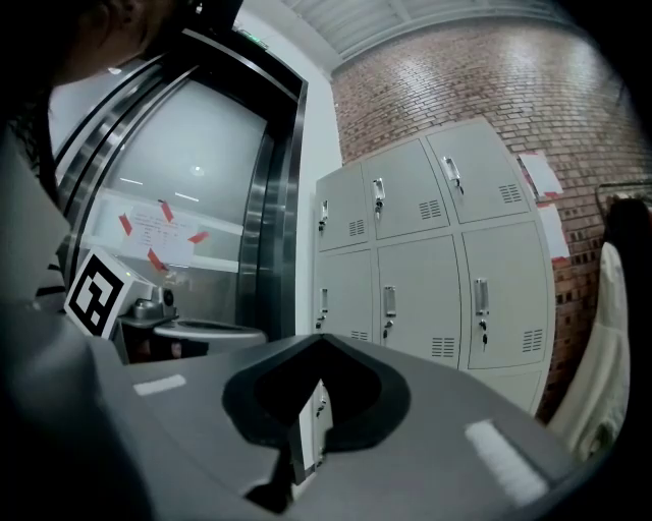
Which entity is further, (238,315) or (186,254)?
(238,315)

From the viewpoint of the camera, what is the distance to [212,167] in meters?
0.614

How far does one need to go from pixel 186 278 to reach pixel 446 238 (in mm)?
962

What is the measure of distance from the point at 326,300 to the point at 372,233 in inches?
13.50

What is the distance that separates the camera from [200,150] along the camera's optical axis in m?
0.564

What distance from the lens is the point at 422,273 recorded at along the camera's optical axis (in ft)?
1.456

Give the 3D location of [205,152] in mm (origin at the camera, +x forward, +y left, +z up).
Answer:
(584, 638, 562)

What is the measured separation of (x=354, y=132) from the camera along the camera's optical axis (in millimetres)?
1239

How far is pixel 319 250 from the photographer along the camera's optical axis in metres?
0.733

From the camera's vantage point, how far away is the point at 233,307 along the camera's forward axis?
2.027ft

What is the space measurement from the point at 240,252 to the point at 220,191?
0.329 meters

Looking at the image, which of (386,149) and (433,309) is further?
(386,149)

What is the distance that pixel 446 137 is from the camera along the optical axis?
41.7 cm

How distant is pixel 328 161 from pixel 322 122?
0.504m

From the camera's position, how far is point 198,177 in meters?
0.561

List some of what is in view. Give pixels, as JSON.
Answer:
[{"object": "dark metal-framed glass door", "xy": [203, 203]}]

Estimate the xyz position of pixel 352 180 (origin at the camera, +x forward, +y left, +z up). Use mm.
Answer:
(674, -124, 370)

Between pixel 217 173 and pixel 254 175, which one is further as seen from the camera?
pixel 254 175
